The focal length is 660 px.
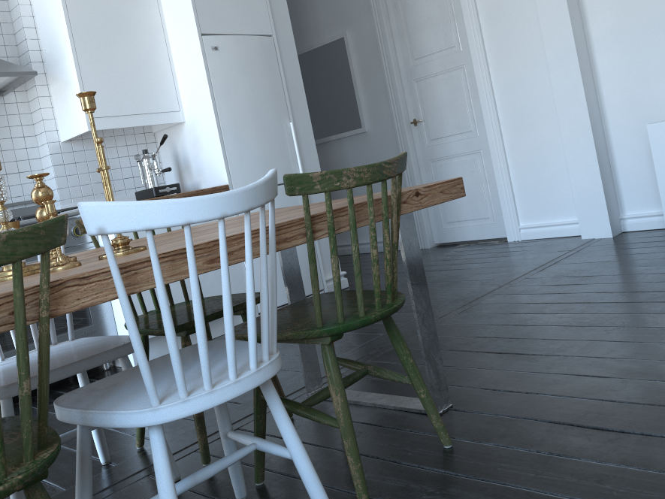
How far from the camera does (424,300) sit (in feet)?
6.95

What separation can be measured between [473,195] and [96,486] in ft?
13.4

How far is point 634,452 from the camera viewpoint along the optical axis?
1640mm

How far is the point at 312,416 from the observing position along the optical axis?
1732mm

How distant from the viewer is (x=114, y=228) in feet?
3.89

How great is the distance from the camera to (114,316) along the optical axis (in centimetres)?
370

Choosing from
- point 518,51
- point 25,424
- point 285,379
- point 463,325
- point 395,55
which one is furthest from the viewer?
point 395,55

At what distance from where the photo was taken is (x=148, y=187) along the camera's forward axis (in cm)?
414

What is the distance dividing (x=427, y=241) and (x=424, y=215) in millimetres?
235

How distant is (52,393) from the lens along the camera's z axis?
3491 millimetres

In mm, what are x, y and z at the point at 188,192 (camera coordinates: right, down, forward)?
(-831, -331, 3846)

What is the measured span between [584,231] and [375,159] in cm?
215

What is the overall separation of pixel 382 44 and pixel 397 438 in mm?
4430

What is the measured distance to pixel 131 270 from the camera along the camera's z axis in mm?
1273

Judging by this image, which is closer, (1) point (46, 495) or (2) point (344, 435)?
(1) point (46, 495)

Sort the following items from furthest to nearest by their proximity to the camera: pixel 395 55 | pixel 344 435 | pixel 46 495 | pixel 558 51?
pixel 395 55, pixel 558 51, pixel 344 435, pixel 46 495

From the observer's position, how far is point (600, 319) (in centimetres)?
274

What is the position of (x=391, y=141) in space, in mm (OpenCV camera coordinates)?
(541, -983, 5957)

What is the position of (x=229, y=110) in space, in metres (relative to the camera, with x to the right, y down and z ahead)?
(-0.64, -0.86, 4.06)

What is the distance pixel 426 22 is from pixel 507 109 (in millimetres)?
1086

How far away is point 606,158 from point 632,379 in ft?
9.54

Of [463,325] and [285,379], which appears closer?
[285,379]

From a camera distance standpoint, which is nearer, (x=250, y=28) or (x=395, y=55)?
(x=250, y=28)
